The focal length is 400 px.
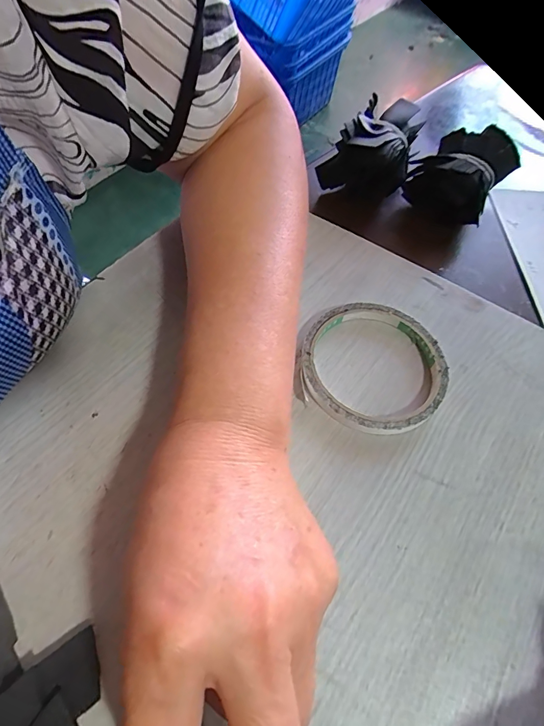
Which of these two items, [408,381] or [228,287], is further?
[408,381]

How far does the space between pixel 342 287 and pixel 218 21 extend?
0.167 metres

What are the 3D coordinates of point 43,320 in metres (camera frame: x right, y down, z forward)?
(-0.120, -0.022, 0.207)

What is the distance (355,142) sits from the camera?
0.305m

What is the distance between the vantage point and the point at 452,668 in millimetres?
173

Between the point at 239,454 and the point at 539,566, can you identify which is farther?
the point at 539,566

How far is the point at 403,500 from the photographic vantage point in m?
0.209

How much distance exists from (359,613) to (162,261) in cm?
24.5

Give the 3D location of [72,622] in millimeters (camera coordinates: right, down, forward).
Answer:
(-88, 114, 175)

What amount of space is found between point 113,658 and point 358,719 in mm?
105

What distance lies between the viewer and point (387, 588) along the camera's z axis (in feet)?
0.617

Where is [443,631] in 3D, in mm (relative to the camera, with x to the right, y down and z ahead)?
(78, 122, 180)

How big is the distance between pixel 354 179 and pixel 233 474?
0.267 m

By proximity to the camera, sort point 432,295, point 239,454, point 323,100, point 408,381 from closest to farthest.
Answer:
1. point 239,454
2. point 408,381
3. point 432,295
4. point 323,100

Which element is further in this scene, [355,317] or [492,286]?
[492,286]

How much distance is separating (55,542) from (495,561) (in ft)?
0.703

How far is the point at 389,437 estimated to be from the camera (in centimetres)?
22.8

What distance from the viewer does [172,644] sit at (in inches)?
4.43

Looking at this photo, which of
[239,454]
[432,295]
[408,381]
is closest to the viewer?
[239,454]

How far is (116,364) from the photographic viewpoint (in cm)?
24.3

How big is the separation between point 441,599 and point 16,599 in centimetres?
19.5

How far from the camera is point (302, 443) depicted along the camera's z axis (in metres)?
0.223

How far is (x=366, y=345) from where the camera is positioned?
0.857 ft
